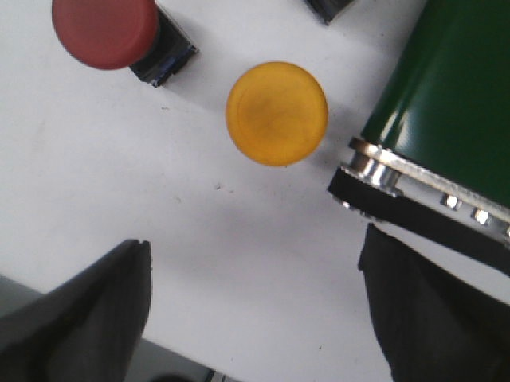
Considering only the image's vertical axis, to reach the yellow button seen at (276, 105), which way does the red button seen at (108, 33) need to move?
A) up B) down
B
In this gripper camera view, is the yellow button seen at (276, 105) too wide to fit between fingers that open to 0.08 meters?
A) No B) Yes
A
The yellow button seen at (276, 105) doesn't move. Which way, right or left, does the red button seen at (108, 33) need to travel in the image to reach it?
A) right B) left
A
